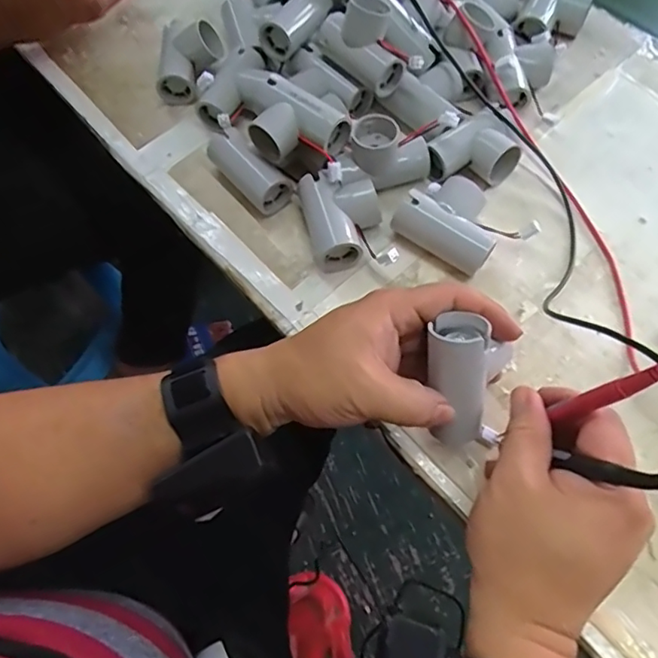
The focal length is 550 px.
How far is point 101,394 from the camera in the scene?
340 mm

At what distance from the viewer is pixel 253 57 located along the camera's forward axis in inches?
19.40

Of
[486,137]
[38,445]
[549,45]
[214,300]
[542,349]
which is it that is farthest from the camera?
[214,300]

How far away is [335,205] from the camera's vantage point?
40.9cm

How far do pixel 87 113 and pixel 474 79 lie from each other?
0.348 meters

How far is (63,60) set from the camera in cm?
55.8

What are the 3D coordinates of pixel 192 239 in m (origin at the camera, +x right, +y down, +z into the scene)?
(-0.113, -0.074, 0.451)

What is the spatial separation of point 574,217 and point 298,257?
0.716 feet

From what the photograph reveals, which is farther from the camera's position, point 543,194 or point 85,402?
point 543,194

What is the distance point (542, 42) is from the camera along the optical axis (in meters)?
0.483

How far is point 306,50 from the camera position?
483mm

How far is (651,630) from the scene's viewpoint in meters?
0.307

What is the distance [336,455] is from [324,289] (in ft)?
2.445

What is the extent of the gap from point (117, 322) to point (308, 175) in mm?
951

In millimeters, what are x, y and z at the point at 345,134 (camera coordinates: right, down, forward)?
(13, -151, 425)

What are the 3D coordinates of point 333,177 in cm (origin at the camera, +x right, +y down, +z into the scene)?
(0.4, -11.2, 40.4)

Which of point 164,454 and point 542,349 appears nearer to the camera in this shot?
point 164,454

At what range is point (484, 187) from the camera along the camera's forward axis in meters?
0.445

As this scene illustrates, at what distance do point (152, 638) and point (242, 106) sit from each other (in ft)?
1.337

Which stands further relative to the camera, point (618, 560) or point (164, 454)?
point (164, 454)

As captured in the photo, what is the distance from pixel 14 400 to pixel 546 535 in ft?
1.031

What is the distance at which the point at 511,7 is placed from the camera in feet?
1.669

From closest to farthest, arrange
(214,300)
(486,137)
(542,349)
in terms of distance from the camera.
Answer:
(542,349) → (486,137) → (214,300)
